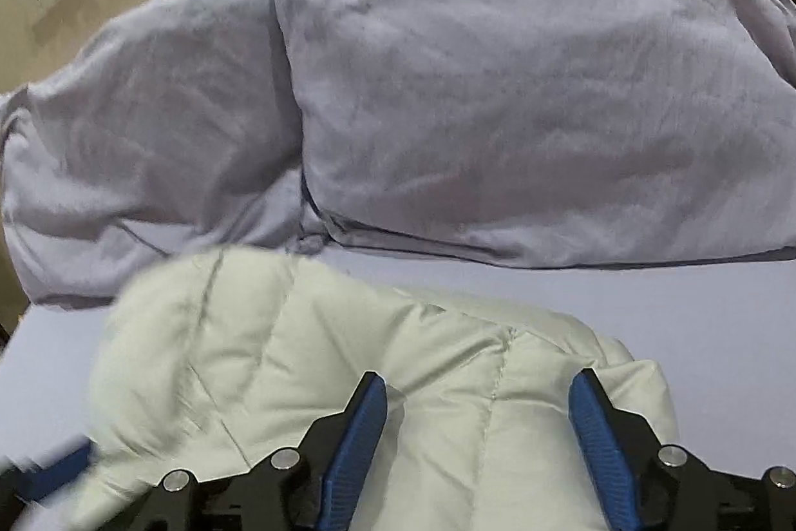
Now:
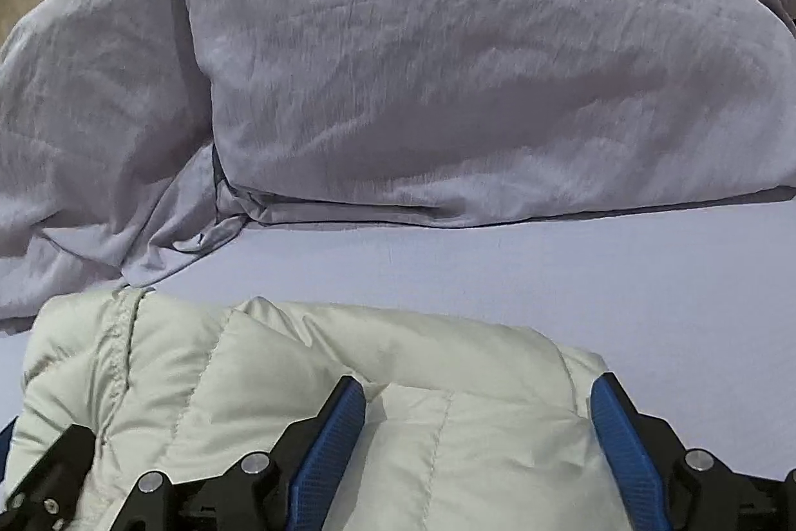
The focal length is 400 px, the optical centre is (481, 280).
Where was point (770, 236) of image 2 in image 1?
[771, 291]
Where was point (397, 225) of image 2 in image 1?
[464, 260]
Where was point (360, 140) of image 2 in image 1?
[444, 191]
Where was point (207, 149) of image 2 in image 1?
[296, 173]
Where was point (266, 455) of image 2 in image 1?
on the gripper
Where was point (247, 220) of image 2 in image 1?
[329, 240]
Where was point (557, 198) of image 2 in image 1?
[597, 250]
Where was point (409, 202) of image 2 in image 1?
[477, 243]
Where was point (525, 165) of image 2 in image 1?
[574, 223]
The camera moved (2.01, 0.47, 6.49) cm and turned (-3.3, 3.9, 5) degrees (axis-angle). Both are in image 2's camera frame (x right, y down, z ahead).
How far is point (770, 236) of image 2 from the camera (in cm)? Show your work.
Same point in image 1: (771, 291)
Lens distortion: too large to triangulate
Depth ≈ 25.5 cm
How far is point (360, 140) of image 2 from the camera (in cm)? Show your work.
Same point in image 1: (444, 191)
Lens distortion: too large to triangulate
Depth ≈ 23.3 cm
